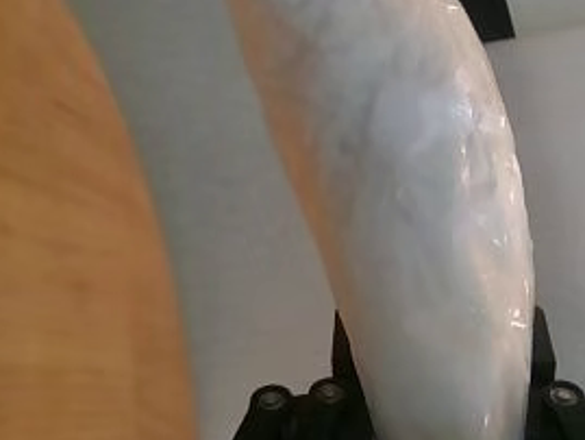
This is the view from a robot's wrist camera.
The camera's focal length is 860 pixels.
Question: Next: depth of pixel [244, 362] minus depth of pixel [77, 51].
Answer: 142 mm

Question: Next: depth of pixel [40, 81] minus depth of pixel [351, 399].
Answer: 341 mm

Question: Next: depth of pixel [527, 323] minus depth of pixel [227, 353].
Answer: -548 mm

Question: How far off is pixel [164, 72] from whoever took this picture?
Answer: 814 mm

